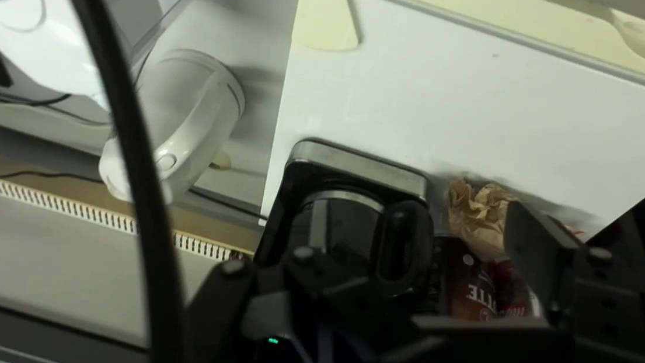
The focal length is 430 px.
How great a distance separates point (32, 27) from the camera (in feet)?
1.319

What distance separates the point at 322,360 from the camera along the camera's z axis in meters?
0.105

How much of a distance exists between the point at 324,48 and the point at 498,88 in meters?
0.192

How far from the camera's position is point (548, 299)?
13.3 centimetres

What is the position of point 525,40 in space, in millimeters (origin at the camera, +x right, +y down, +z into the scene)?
(200, -139, 414)

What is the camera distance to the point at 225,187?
37.07 inches

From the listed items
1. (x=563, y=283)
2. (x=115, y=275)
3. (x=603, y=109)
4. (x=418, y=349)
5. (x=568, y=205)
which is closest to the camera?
(x=418, y=349)

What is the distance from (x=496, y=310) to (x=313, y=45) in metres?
0.447

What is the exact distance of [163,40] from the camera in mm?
697

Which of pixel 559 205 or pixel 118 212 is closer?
pixel 559 205

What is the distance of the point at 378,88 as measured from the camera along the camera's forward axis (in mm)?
487

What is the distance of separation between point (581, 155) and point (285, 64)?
0.435m

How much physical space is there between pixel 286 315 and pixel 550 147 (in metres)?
0.471

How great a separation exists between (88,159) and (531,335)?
1.030m

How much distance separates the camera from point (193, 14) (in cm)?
65.4

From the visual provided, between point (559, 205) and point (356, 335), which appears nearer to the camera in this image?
point (356, 335)

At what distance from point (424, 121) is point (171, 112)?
13.43 inches

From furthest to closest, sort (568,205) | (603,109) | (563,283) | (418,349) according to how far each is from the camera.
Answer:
(568,205) → (603,109) → (563,283) → (418,349)

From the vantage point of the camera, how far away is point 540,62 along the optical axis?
42.2 centimetres

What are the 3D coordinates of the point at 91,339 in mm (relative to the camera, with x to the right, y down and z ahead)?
(-404, 278, 776)

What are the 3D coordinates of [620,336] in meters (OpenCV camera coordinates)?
(0.059, 0.031, 0.083)

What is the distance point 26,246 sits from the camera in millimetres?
869

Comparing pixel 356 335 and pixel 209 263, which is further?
pixel 209 263
